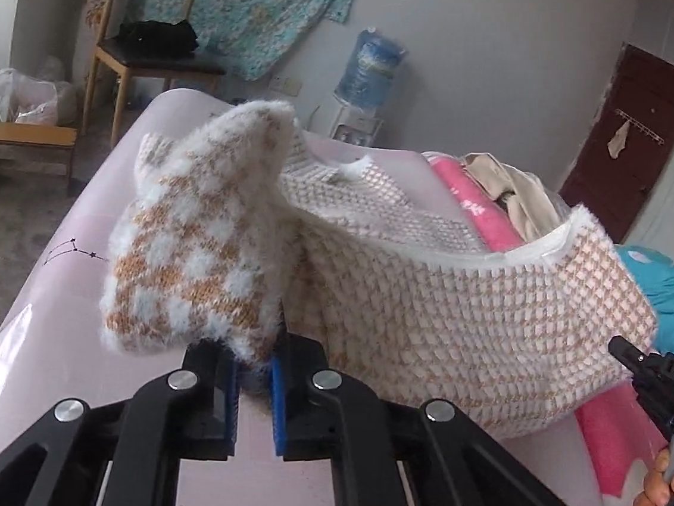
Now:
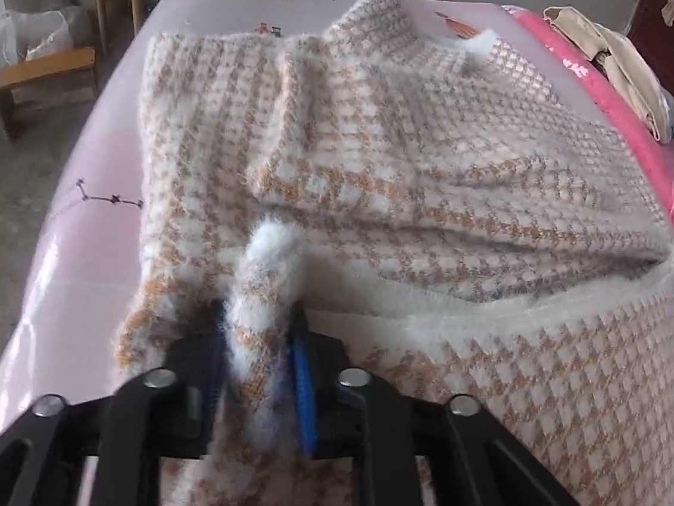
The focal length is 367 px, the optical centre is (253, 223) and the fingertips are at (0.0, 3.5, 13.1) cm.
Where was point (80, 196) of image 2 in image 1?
[72, 249]
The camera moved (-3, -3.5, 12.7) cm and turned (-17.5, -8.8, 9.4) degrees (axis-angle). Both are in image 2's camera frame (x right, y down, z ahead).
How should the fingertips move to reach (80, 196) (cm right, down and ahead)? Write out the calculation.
Same point in image 1: (72, 249)
Lens distortion: too large to triangulate
Estimated depth ≈ 16.4 cm
Right of the camera ≈ -8.4 cm
Down from the camera ≈ -1.3 cm
Offset = (right, down, depth) − fingertips = (-8.4, -1.3, 16.4) − (0.0, 3.5, 13.1) = (-8.4, -4.8, 3.3) cm
Would the fingertips close on that exact spot? no
